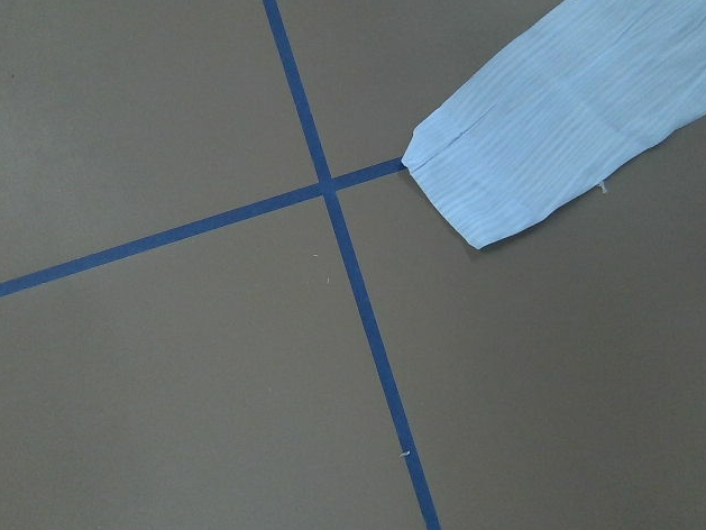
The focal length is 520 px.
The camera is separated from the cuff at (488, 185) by 15.2 inches.
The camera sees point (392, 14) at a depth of 15.7 inches.
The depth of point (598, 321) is 15.1 inches.
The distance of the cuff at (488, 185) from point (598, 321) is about 5.1 inches.
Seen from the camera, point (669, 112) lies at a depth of 15.2 inches.
